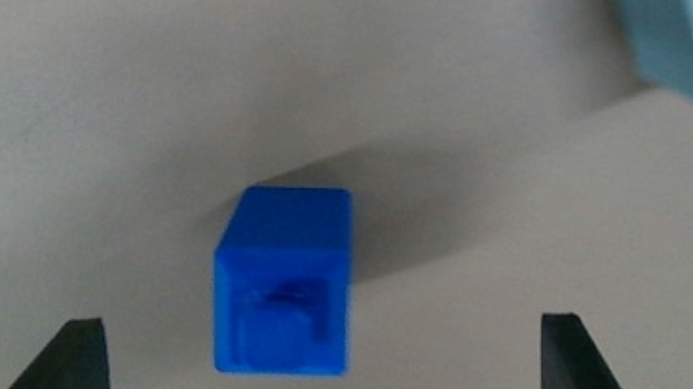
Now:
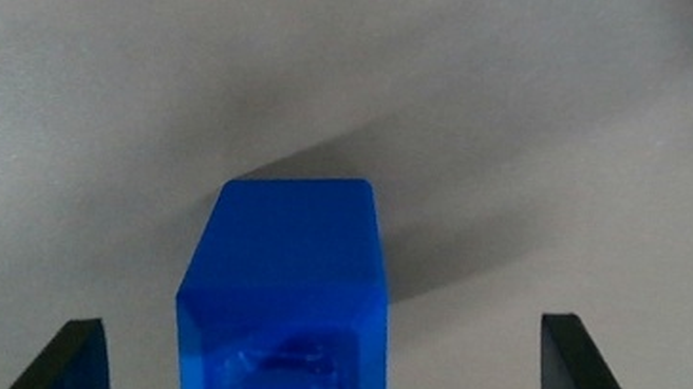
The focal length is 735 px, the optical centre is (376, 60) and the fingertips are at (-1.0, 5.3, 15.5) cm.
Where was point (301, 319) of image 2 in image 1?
[293, 271]
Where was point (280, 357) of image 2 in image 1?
[278, 294]
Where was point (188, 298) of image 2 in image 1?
[221, 255]
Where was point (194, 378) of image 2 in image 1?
[224, 303]
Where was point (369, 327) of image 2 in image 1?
[336, 278]
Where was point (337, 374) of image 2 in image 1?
[314, 307]
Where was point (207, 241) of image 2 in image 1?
[234, 223]
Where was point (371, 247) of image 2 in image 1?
[346, 230]
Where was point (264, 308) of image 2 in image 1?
[270, 261]
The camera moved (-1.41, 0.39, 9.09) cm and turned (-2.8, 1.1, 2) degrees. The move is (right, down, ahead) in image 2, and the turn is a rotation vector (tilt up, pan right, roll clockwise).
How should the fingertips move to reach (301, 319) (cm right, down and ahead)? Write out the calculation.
Match in image 1: (293, 271)
Lens distortion: small
With the camera's turn undone = (293, 271) rotated by (2.8, -1.1, -2) degrees = (287, 236)
Parallax in y = 236 - 319 = -83 px
Pixels from centre = 236 - 60 = 176 px
Depth = (focal length × move down - pixels from centre × move ahead) / parallax = (735 × 0.39 - 176 × 9.09) / (-83) = (286.65 - 1599.84) / (-83) = -1313.19 / (-83) = 15.8 cm
Right of the camera = (x - centre x) × depth / focal length = (301 - 376) × 15.8 / 735 = -1.6 cm
Down from the camera = (y - centre y) × depth / focal length = (319 - 60) × 15.8 / 735 = 5.6 cm
Offset = (right, down, depth) - fingertips = (-1.6, 5.6, 15.8) - (-1.0, 5.3, 15.5) = (-0.6, 0.3, 0.3) cm
Between the fingers? yes
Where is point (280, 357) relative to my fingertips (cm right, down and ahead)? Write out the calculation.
Match in image 1: (278, 294)
Lens distortion: small
With the camera's turn undone = (278, 294) rotated by (2.8, -1.1, -2) degrees = (273, 259)
Parallax in y = 259 - 357 = -98 px
Pixels from centre = 259 - 60 = 199 px
Depth = (focal length × move down - pixels from centre × move ahead) / parallax = (735 × 0.39 - 199 × 9.09) / (-98) = (286.65 - 1808.91) / (-98) = -1522.26 / (-98) = 15.5 cm
Right of the camera = (x - centre x) × depth / focal length = (280 - 376) × 15.5 / 735 = -2.0 cm
Down from the camera = (y - centre y) × depth / focal length = (357 - 60) × 15.5 / 735 = 6.3 cm
Offset = (right, down, depth) - fingertips = (-2.0, 6.3, 15.5) - (-1.0, 5.3, 15.5) = (-1.0, 1.0, 0.0) cm
Between the fingers? yes
